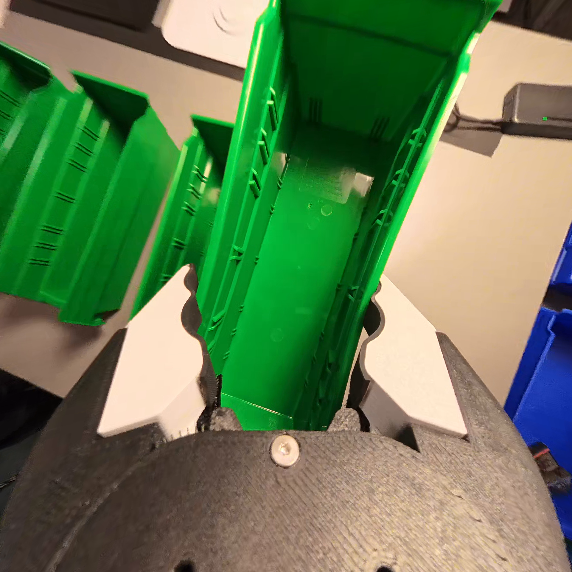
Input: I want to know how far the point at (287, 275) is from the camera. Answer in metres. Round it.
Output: Around 0.20m.
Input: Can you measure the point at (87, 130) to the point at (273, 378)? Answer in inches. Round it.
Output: roughly 16in
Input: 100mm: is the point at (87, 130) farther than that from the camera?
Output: Yep
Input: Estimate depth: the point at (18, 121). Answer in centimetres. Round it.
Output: It's roughly 29cm from the lens.
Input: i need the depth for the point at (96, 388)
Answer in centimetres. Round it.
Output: Approximately 7cm.
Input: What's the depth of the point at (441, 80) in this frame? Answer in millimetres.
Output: About 125mm.
